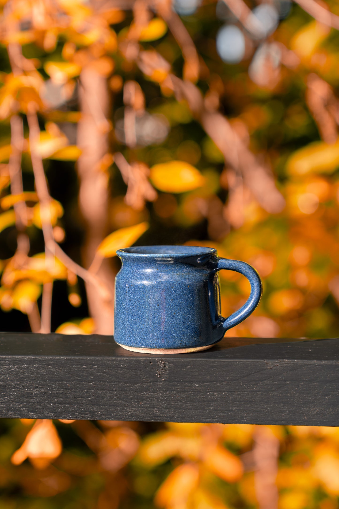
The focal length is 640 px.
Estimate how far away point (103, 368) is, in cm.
53.0
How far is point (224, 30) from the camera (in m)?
0.895
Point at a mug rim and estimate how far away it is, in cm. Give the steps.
Pixel: (166, 254)
Opposite edges: (116, 251), (216, 250)
Size in pixels = √((216 - 116)² + (251 - 250)²) = 100 px
Physical size ≈ 8.6 cm
Distance from the camera = focal length × physical size / size in pixels = 640 × 8.6 / 100 = 55.0 cm
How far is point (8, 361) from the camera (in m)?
0.540
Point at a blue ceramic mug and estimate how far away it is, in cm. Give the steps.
Pixel: (175, 299)
Opposite edges: (114, 307), (260, 286)
Size in pixels = √((260 - 114)² + (307 - 286)²) = 148 px
Physical size ≈ 12.1 cm
Distance from the camera = focal length × physical size / size in pixels = 640 × 12.1 / 148 = 52.3 cm
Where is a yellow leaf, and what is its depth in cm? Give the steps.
Pixel: (176, 177)
Opposite edges: (150, 175), (204, 179)
Size in pixels = √((204 - 150)² + (179 - 175)²) = 54 px
Physical size ≈ 5.7 cm
Distance from the camera = focal length × physical size / size in pixels = 640 × 5.7 / 54 = 67.6 cm
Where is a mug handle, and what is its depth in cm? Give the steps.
Pixel: (252, 294)
Opposite edges: (242, 261), (242, 321)
Size in pixels = 321 - 261 = 60 px
Physical size ≈ 5.1 cm
Distance from the camera = focal length × physical size / size in pixels = 640 × 5.1 / 60 = 54.4 cm
